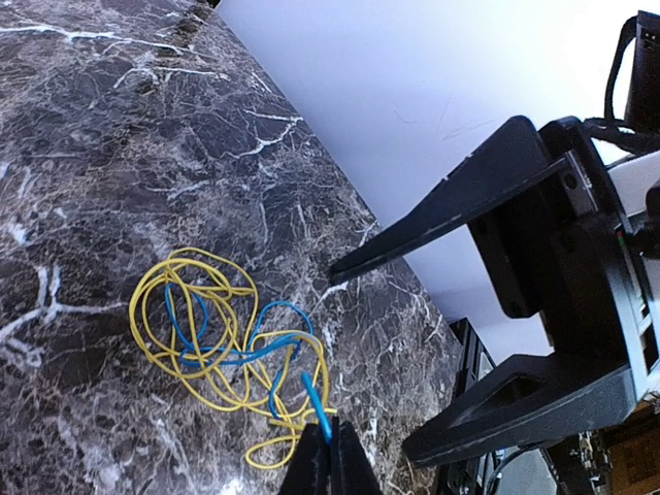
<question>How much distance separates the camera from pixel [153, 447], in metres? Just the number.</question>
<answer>0.152</answer>
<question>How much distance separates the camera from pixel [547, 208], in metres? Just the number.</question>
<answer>0.112</answer>
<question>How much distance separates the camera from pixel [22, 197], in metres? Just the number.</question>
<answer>0.154</answer>
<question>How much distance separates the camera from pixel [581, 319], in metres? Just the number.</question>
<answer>0.100</answer>
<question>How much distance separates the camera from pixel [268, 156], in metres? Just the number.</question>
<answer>0.361</answer>
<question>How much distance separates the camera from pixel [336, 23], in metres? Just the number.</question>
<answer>0.457</answer>
